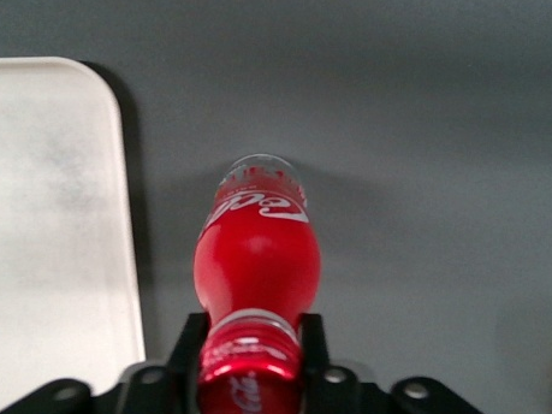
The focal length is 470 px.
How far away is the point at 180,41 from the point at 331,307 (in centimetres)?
18.8

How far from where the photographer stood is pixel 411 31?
25.5 cm

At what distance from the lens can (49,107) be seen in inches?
10.09

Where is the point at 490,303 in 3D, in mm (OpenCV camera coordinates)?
(143, 64, 311)

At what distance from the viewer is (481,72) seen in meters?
0.264

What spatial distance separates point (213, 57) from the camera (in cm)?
25.4

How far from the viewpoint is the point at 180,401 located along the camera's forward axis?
11.9cm

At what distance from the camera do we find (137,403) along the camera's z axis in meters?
0.101

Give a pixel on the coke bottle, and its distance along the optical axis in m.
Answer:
[254,259], 0.159 m

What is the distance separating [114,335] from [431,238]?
0.692 ft

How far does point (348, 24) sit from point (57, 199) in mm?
196

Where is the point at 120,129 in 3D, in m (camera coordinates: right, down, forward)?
(-0.087, -0.044, 0.259)

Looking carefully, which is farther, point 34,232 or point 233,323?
point 34,232

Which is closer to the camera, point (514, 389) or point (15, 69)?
point (15, 69)

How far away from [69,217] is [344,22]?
19.6 centimetres

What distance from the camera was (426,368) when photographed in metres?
0.324

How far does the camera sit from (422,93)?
26.6 cm
